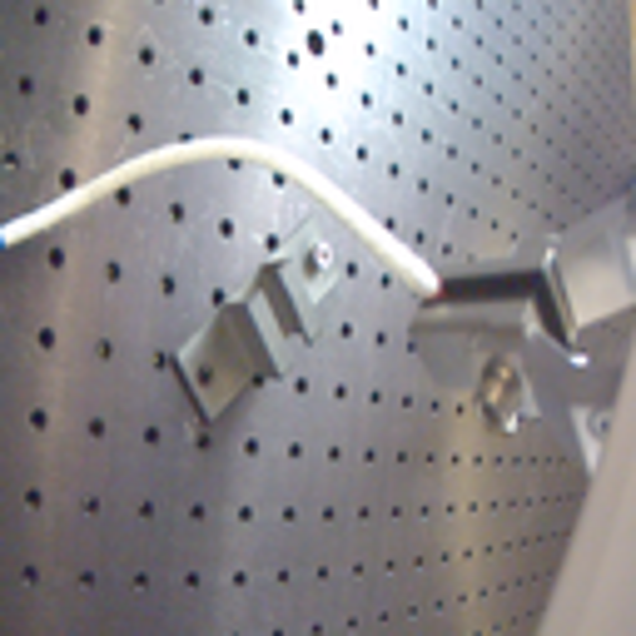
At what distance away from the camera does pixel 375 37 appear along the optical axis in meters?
0.285

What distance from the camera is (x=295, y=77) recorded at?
25.4 cm

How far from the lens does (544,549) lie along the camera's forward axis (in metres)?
0.394

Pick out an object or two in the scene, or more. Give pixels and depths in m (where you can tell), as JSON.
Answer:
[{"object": "cable", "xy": [226, 151]}, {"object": "fixture", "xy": [250, 335], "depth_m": 0.222}]

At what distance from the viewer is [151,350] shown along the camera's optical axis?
0.699 ft

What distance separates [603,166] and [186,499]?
45.0 centimetres

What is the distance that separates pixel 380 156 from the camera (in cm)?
28.7

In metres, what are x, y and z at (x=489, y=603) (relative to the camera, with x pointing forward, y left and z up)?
(0.350, -0.122, -0.156)

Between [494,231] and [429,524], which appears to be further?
[494,231]

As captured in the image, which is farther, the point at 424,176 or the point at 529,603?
the point at 529,603

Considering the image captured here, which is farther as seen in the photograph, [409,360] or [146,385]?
[409,360]

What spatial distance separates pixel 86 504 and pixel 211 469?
5.7cm

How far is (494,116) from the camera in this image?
13.81 inches

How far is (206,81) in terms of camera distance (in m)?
0.226

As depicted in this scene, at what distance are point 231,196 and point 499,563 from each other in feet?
0.904

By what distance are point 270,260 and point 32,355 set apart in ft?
0.371

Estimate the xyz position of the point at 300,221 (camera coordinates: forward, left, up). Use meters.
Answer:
(0.257, 0.011, 0.037)

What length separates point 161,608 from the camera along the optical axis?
21.3 centimetres
